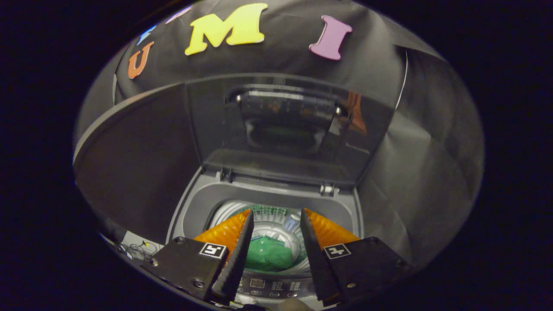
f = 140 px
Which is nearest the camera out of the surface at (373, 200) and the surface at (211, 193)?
The surface at (211, 193)
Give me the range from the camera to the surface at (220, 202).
30.3 centimetres
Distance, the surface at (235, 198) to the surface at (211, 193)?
5.7 centimetres
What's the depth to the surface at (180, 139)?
29.0 centimetres
